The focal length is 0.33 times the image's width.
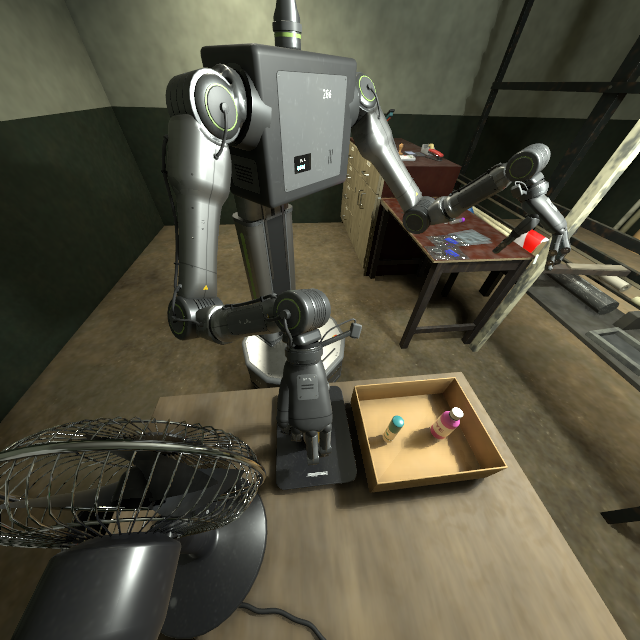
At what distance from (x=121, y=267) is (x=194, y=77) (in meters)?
2.377

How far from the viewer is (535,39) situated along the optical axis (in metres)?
2.148

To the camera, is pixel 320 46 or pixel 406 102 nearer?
pixel 320 46

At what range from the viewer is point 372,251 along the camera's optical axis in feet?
6.846

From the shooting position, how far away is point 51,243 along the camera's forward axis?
60.86 inches

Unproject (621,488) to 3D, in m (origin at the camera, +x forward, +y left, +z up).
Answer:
(1.098, -1.401, -0.783)

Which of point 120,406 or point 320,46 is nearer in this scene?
point 120,406

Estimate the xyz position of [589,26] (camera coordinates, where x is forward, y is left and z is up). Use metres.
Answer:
(2.127, -2.426, 2.642)

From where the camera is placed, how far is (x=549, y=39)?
2.157 meters

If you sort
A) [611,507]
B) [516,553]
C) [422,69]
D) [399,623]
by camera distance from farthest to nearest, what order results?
[422,69] → [611,507] → [516,553] → [399,623]

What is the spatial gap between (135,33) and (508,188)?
13.549ft

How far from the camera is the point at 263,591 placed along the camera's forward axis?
389 mm

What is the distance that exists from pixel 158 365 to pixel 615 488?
248.3cm

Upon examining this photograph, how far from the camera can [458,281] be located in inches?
88.45

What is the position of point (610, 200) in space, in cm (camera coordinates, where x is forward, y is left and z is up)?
(324.8, -399.3, 164.3)

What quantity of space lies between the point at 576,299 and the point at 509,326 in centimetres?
62.2

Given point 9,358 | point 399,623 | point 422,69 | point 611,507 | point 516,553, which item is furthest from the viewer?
point 422,69

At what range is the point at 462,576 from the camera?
1.334 ft

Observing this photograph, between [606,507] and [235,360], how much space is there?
1971 millimetres

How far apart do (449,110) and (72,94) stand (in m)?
3.293

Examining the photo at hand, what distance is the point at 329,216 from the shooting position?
10.066 feet

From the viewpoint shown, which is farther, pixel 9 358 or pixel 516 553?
pixel 9 358

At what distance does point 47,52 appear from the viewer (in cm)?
159.7
